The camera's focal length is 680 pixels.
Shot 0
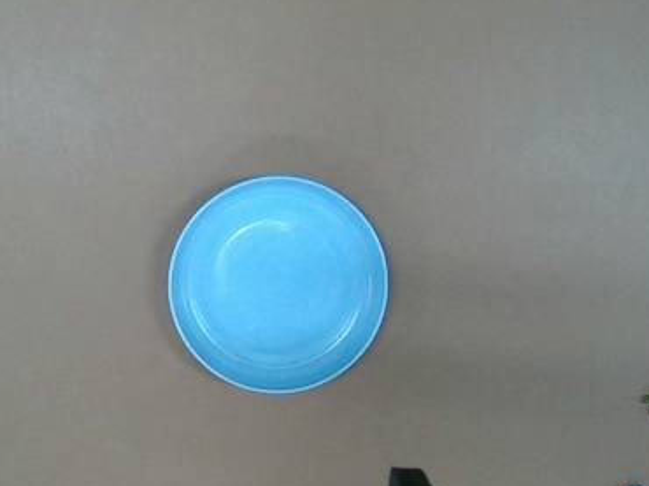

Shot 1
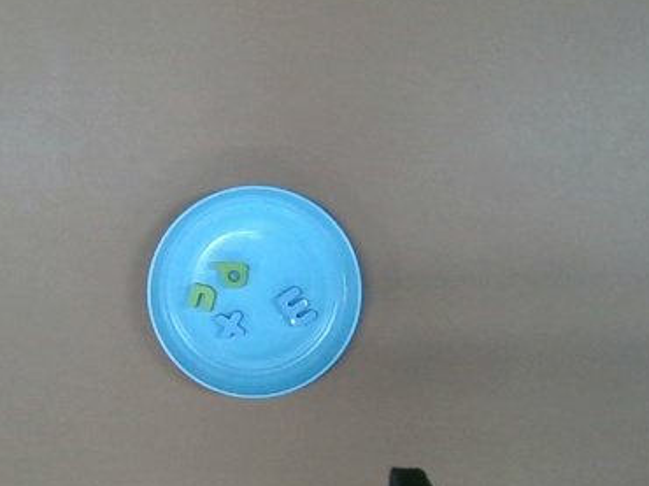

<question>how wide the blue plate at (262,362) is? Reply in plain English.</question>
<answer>I'd estimate 0.201 m.</answer>
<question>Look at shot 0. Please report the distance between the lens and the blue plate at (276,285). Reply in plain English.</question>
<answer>Maybe 0.638 m.</answer>
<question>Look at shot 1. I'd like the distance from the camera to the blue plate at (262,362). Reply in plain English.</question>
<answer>Around 0.656 m.</answer>
